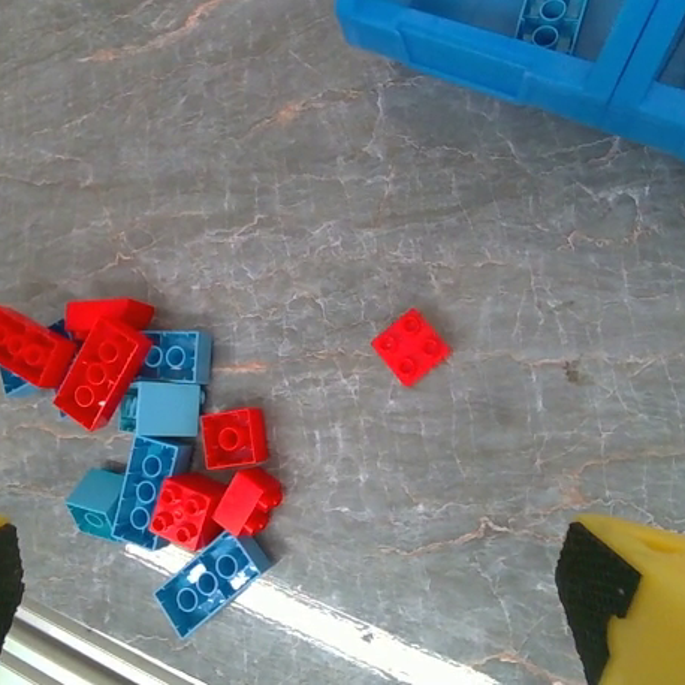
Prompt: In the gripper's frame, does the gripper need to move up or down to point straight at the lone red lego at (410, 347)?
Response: down

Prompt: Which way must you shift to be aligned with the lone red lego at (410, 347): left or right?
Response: right

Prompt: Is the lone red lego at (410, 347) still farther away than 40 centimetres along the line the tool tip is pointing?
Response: nope

